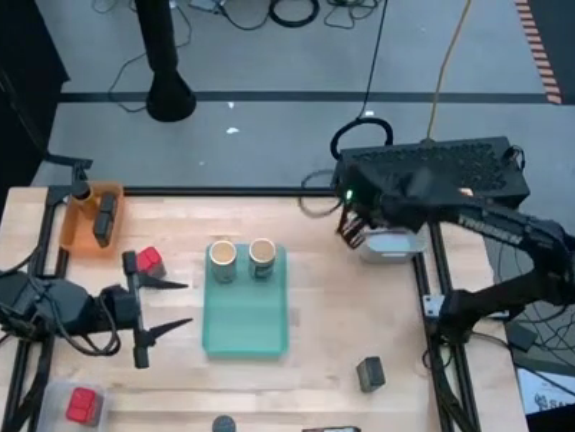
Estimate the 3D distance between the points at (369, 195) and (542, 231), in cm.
24.7
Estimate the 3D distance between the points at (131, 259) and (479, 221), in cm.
51.9
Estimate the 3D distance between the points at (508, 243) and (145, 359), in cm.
56.3
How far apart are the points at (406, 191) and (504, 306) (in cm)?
30.3
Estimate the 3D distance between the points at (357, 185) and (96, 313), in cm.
45.8
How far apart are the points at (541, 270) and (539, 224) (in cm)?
6.8
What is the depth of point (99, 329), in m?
0.682
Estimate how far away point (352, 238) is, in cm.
87.2
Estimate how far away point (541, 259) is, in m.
0.654
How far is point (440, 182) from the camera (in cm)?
69.3
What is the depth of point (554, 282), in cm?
65.6
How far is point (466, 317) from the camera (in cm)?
88.4
